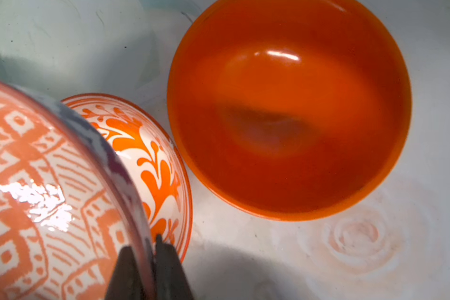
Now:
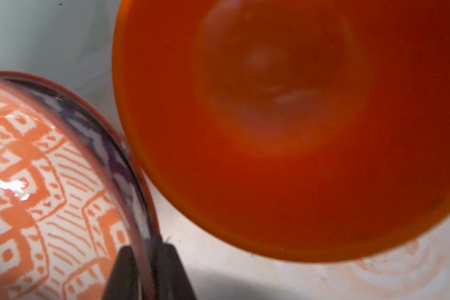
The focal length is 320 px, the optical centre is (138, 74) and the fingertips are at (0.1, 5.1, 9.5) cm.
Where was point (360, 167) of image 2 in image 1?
[325, 169]
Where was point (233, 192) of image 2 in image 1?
[240, 181]
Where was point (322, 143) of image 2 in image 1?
[300, 153]
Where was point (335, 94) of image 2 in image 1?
[310, 122]
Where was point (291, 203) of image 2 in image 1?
[276, 189]
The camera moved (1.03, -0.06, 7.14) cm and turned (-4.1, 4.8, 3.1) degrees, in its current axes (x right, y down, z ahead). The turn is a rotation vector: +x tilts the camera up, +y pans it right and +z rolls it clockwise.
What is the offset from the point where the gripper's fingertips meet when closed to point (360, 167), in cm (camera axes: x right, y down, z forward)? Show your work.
Same point in image 1: (325, 169)
Lens distortion: small
Without the rotation = (325, 169) rotated by (4.1, -4.8, -3.1) degrees = (292, 132)
Parallax in x = 292 - 360 = -68 px
Pixels from centre = 292 - 138 = 154 px
Depth = (focal length × move right - pixels from centre × move ahead) / parallax = (320 × 1.03 - 154 × 7.14) / (-68) = (329.6 - 1099.56) / (-68) = -769.96 / (-68) = 11.3 cm
Right of the camera ≈ 7.8 cm
Down from the camera ≈ 3.0 cm
Offset = (right, down, depth) - fingertips = (7.8, 3.0, 11.3) - (0.1, 5.1, 9.5) = (7.7, -2.1, 1.8) cm
Between the fingers? no
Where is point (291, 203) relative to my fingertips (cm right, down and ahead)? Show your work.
Same point in image 1: (276, 189)
Lens distortion: small
Without the rotation = (276, 189) rotated by (4.1, -4.8, -3.1) degrees = (248, 154)
Parallax in y = 154 - 203 = -49 px
Pixels from centre = 154 - 74 = 80 px
Depth = (focal length × move down - pixels from centre × move ahead) / parallax = (320 × (-0.06) - 80 × 7.14) / (-49) = (-19.2 - 571.2) / (-49) = -590.4 / (-49) = 12.0 cm
Right of the camera ≈ 5.7 cm
Down from the camera ≈ 4.5 cm
Offset = (right, down, depth) - fingertips = (5.7, 4.5, 12.0) - (0.1, 5.1, 9.5) = (5.6, -0.6, 2.5) cm
Between the fingers? no
